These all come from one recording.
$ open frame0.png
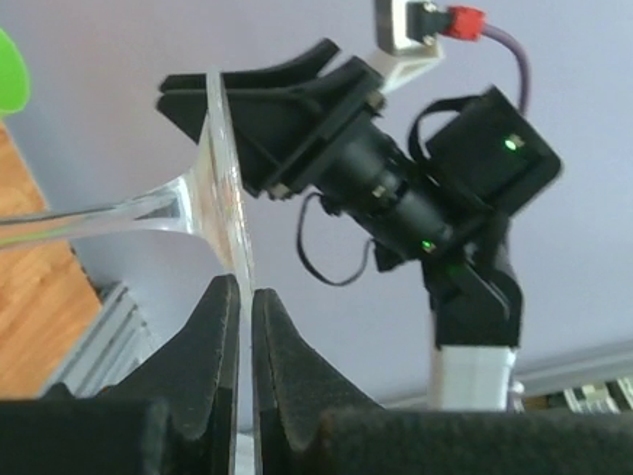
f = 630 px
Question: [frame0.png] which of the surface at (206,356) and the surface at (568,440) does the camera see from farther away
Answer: the surface at (206,356)

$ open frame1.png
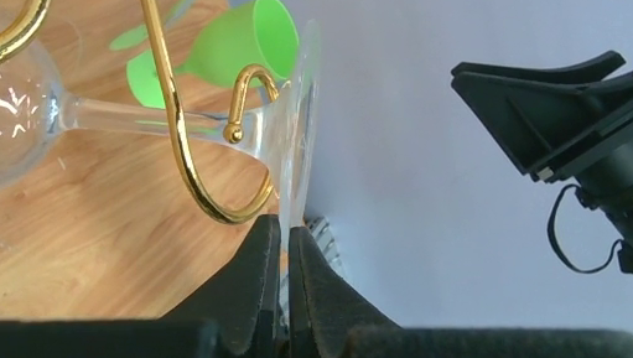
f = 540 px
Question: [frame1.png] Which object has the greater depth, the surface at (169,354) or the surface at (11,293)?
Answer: the surface at (11,293)

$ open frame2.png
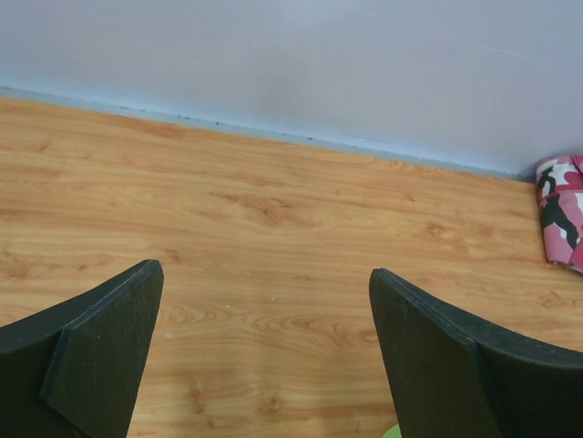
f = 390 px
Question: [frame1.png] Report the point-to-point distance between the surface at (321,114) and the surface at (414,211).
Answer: 20.6 cm

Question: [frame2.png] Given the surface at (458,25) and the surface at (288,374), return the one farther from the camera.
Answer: the surface at (458,25)

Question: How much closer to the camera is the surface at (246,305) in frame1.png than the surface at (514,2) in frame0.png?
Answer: 58.0 cm

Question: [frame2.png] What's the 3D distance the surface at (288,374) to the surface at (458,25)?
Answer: 54.4 cm

